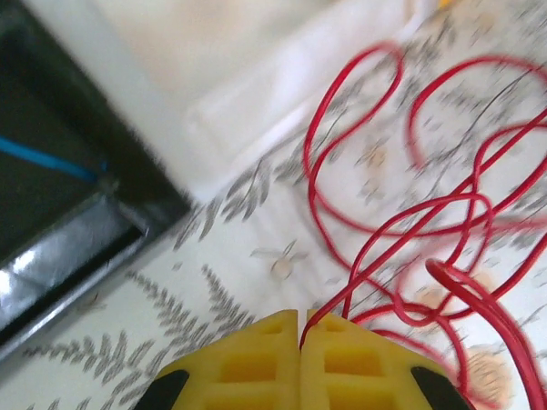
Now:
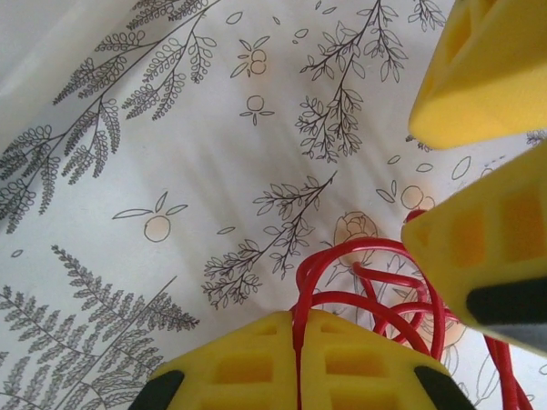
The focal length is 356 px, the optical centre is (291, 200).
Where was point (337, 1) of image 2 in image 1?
[439, 122]
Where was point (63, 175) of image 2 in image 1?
[221, 214]
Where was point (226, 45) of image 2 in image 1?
[354, 140]
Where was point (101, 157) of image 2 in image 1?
[251, 206]
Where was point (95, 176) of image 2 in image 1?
[244, 219]
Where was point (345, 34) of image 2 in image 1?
[442, 148]
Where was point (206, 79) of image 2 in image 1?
[336, 163]
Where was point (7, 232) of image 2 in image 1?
[174, 248]
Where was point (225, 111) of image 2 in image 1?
[346, 189]
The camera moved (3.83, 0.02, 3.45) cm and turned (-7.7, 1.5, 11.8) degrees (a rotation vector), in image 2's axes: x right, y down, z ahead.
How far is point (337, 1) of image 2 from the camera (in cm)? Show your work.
Match in image 1: (439, 122)
Lens distortion: small
With the camera's turn undone = (439, 122) rotated by (7.7, -1.5, -11.8) degrees = (410, 42)
Disparity in x = 410 - 337 = 73 px
Pixels from centre = 410 - 291 = 119 px
Depth = (focal length * move right - pixels from centre * move ahead) / disparity = (356 * 3.83 - 119 * 3.45) / 73 = (1363.48 - 410.55) / 73 = 952.93 / 73 = 13.1 cm
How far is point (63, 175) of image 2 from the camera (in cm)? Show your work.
Match in image 1: (221, 214)
Lens distortion: small
With the camera's turn undone = (221, 214) rotated by (7.7, -1.5, -11.8) degrees = (211, 181)
Disparity in x = 211 - 63 = 148 px
Pixels from centre = 211 - 291 = -80 px
Depth = (focal length * move right - pixels from centre * move ahead) / disparity = (356 * 3.83 - (-80) * 3.45) / 148 = (1363.48 - (-276)) / 148 = 1639.48 / 148 = 11.1 cm
